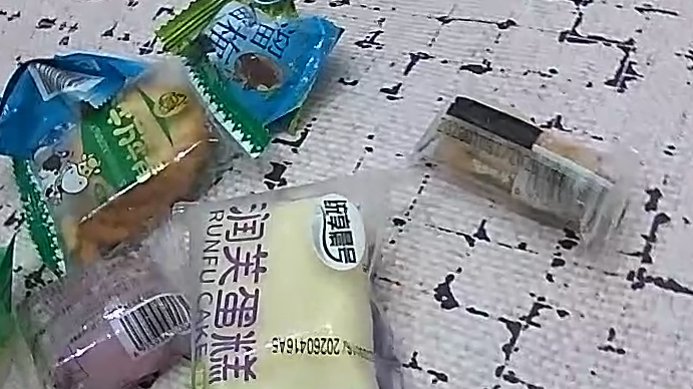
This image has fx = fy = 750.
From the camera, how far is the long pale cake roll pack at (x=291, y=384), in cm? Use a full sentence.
The long pale cake roll pack at (x=291, y=384) is at a depth of 14 centimeters.
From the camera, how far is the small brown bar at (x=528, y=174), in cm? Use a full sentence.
The small brown bar at (x=528, y=174) is at a depth of 18 centimeters.
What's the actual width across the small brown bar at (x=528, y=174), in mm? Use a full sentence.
The width of the small brown bar at (x=528, y=174) is 21 millimeters.
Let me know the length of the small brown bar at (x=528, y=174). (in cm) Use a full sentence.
Judging from the image, the small brown bar at (x=528, y=174) is about 5 centimeters long.
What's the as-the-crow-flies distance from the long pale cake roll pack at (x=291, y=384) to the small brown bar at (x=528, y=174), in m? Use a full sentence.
The distance separating the long pale cake roll pack at (x=291, y=384) and the small brown bar at (x=528, y=174) is roughly 0.08 meters.
